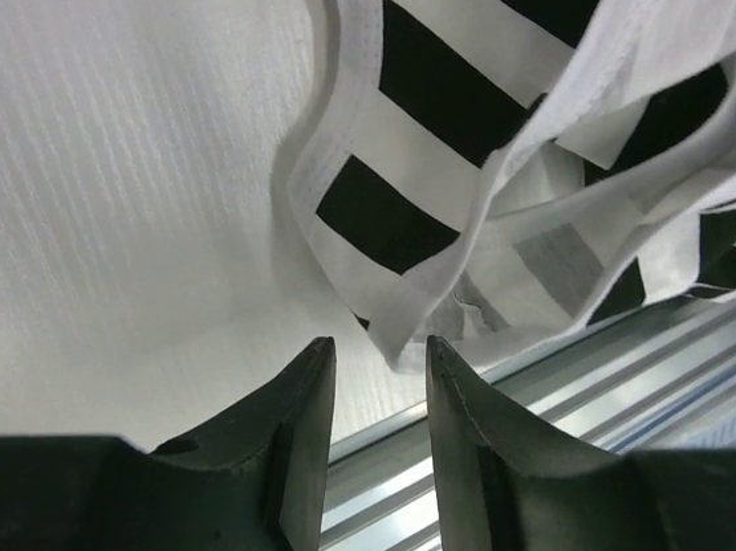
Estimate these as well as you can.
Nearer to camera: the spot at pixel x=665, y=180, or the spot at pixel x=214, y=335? It's the spot at pixel x=665, y=180.
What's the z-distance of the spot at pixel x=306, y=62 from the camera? Somewhere near 146 millimeters.
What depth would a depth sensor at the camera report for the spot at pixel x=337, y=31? Approximately 147 millimeters.
